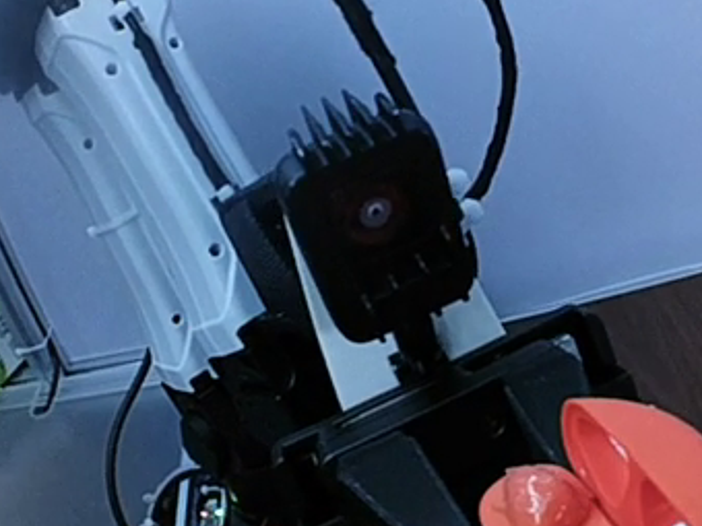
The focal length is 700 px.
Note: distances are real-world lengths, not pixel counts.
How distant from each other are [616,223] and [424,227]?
568 mm

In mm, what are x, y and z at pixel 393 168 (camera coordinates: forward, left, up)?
(144, -9, 20)

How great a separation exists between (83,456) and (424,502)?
1.746 feet

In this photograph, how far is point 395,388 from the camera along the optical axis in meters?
0.19

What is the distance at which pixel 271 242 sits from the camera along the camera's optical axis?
0.28m

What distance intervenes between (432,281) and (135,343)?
1.922 ft

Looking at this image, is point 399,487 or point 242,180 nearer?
point 399,487

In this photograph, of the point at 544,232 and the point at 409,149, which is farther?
the point at 544,232

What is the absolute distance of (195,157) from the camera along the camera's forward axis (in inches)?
11.66

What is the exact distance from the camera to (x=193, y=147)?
0.973 feet

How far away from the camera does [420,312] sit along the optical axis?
0.531ft

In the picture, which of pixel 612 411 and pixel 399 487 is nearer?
pixel 612 411

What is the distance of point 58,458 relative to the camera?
59.5 centimetres

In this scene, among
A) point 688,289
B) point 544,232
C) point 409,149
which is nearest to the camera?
point 409,149

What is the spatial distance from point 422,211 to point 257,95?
45.3 cm

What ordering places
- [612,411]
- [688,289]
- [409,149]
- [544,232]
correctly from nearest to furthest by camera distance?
[612,411]
[409,149]
[688,289]
[544,232]

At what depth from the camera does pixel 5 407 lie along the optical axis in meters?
0.67

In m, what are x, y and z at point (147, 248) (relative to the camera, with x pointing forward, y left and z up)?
(0.370, 0.110, 0.007)

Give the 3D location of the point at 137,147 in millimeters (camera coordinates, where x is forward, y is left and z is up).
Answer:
(295, 94, 48)

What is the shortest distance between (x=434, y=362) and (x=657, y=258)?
58.2 cm

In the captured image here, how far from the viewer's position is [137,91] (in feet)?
0.95

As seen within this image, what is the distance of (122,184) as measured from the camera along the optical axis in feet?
1.10

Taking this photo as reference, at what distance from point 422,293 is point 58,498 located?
0.52 m
